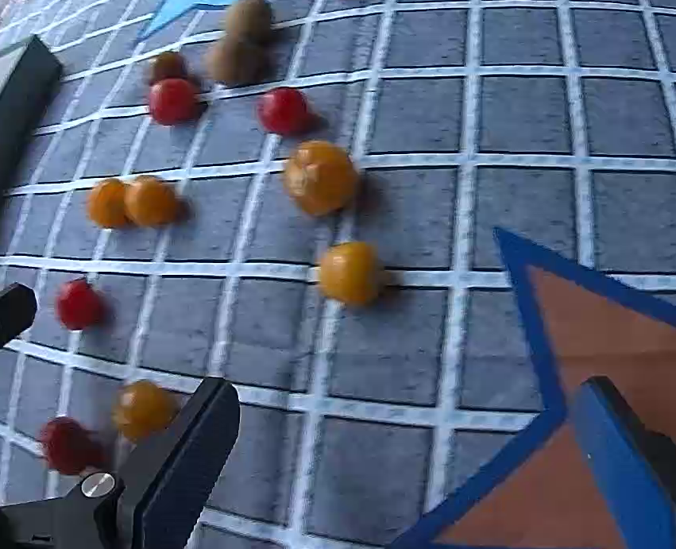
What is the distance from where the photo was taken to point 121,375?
17.5 centimetres

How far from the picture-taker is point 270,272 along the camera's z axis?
0.168 meters

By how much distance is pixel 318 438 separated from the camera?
0.143 meters

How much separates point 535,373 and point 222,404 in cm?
8.5

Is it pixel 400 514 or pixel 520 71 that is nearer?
pixel 400 514

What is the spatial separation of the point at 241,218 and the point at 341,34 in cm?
9.7

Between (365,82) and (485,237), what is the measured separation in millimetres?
85

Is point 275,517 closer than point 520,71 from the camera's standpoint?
Yes

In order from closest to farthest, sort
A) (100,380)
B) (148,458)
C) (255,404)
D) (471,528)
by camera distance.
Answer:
(148,458)
(471,528)
(255,404)
(100,380)

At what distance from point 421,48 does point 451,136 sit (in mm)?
50

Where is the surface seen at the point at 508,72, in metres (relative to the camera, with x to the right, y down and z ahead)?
(0.064, -0.078, 0.168)

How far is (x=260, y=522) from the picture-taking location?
0.454 ft

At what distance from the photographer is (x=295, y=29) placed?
8.43 inches

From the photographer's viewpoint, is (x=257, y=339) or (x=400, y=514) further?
(x=257, y=339)

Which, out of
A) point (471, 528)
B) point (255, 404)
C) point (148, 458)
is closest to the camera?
point (148, 458)

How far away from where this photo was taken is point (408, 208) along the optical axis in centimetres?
16.1

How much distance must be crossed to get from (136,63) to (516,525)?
28.8cm

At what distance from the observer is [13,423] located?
0.188 m

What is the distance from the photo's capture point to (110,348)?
182mm

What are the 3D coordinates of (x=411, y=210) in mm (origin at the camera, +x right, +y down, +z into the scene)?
(24, -21, 161)

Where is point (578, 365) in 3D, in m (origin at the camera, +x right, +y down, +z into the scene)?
(0.068, 0.027, 0.126)

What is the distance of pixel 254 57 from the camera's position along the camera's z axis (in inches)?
7.93

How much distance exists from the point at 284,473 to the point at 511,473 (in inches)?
2.66
